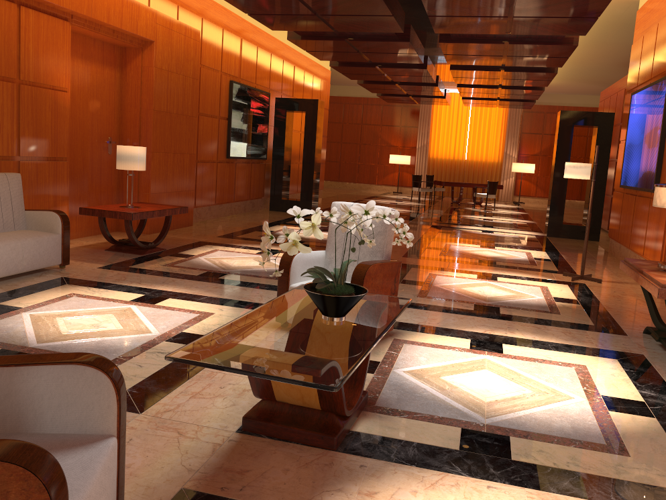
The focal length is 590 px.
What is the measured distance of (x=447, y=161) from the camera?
23406 mm

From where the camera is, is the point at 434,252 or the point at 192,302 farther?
the point at 434,252

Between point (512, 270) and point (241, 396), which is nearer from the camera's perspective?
point (241, 396)

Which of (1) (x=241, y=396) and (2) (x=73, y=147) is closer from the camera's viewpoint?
(1) (x=241, y=396)

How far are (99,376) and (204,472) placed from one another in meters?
0.74

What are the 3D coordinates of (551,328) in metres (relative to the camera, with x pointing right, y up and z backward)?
(1.85, -0.66, -5.04)

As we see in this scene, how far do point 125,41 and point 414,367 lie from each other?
6308 mm

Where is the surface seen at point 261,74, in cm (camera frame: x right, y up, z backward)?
(-152, 370, -1244)

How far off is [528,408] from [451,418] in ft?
1.67

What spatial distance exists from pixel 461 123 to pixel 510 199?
11.6 ft

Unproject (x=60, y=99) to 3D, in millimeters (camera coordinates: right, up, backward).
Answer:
(-3134, 1725, -6778)

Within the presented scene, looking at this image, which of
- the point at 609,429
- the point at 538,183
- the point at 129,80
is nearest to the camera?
the point at 609,429

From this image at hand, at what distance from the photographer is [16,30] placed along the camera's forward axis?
19.8ft

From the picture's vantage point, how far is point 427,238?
10.3m

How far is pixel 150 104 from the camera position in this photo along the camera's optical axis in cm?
838

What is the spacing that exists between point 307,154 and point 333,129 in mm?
11909

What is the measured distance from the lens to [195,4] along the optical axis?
9.52m

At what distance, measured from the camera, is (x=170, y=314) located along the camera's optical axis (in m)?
4.70

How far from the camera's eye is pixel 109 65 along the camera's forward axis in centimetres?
815

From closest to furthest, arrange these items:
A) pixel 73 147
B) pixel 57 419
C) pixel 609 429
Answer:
pixel 57 419
pixel 609 429
pixel 73 147

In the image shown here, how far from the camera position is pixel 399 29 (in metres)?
8.92

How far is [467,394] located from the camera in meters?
3.48

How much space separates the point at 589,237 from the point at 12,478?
11858 mm
